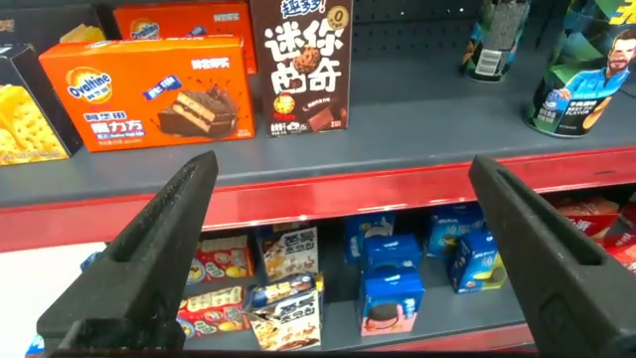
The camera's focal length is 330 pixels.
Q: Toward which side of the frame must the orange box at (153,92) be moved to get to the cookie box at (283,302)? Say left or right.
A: right
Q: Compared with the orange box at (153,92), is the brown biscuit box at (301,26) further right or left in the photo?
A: right
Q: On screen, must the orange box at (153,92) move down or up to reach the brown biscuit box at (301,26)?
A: up
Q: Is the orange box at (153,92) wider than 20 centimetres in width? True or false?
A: false
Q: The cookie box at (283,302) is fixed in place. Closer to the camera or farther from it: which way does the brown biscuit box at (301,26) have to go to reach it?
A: farther
